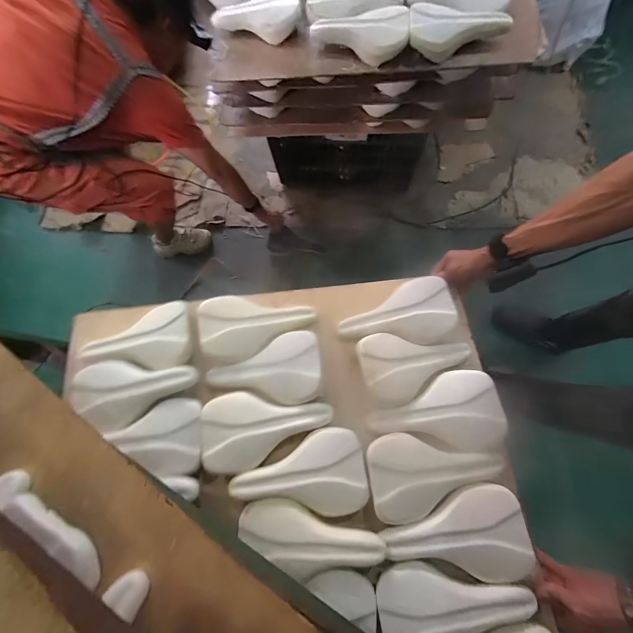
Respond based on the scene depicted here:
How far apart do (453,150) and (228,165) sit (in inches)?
44.45

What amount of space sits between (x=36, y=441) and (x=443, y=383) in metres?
0.581

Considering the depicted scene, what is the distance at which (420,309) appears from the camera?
0.556m

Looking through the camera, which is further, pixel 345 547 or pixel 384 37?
pixel 384 37

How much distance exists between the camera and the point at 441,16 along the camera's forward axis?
0.673 m

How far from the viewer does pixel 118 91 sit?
2.569ft

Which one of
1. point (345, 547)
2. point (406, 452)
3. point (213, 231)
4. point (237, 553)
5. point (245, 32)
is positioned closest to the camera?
point (237, 553)

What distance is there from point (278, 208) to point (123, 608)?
1.418 metres

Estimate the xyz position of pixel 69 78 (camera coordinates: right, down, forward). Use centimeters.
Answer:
(-59.8, -57.8, 73.0)

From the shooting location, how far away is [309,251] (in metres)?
1.357

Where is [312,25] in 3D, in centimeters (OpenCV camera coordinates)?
(-0.9, -68.9, 70.3)

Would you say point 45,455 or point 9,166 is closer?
point 45,455

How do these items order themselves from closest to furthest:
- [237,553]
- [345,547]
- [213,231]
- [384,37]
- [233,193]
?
[237,553] < [345,547] < [384,37] < [233,193] < [213,231]

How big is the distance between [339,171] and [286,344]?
1092 millimetres

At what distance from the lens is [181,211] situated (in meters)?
1.472

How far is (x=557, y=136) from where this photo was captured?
1.463m

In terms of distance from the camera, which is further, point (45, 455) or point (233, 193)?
point (233, 193)

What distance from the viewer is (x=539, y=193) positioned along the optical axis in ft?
4.579

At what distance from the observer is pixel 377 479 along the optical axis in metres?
0.462

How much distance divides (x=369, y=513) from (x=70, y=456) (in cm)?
43.2

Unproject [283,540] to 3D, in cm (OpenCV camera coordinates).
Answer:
(-5.0, 34.0, 44.9)

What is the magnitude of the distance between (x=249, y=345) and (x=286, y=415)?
0.473 feet

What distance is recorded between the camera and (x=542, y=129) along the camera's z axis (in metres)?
1.463
